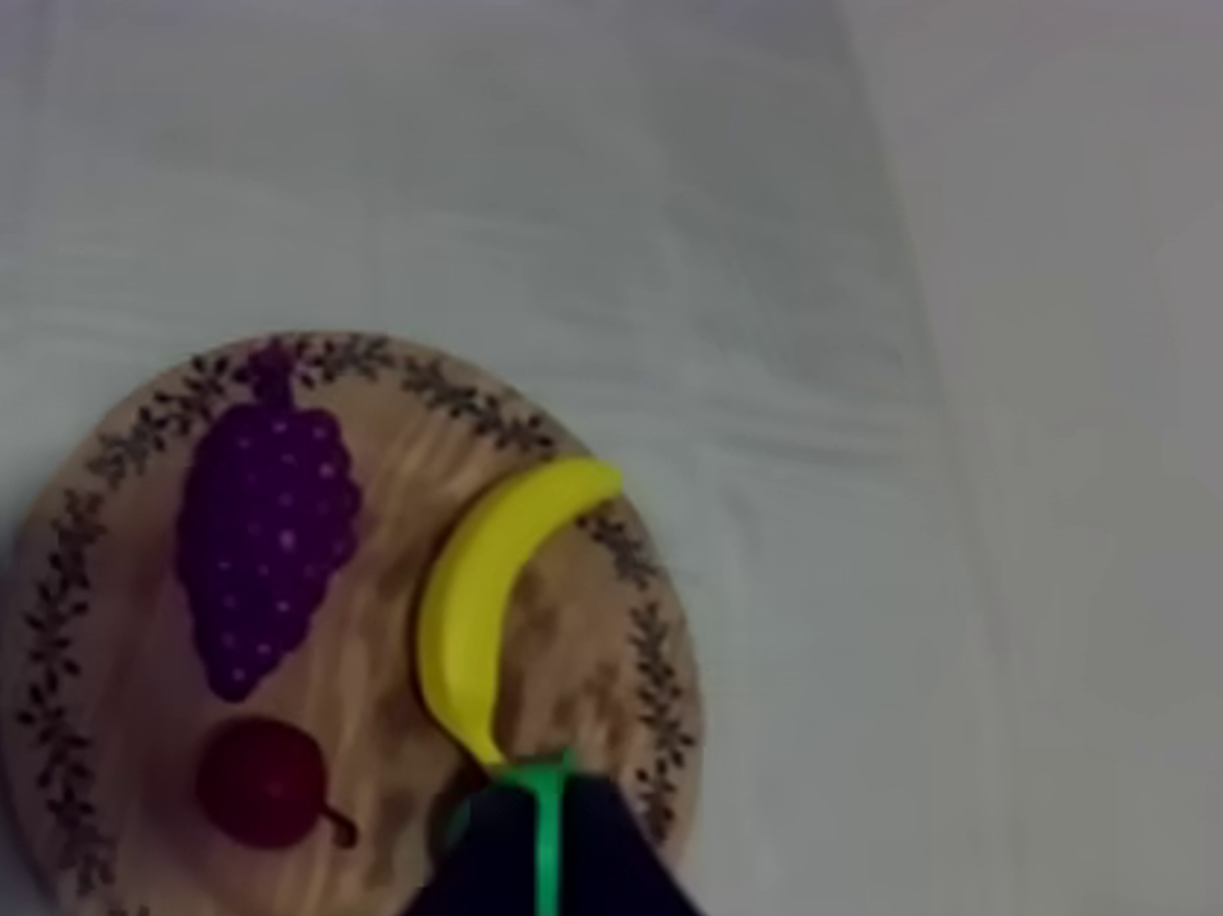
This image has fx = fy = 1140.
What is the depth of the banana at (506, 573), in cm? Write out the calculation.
Actual size: about 12.6 cm
Edge pixels: (443, 723), (554, 463)
Apparent size = sqrt((554 - 443)^2 + (723 - 463)^2) = 283 px
Distance from the camera = focal length * actual size / apparent size = 1140 * 12.6 / 283 = 50.8 cm
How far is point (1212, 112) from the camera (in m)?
0.581
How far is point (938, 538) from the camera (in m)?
0.700
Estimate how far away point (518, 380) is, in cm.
55.5
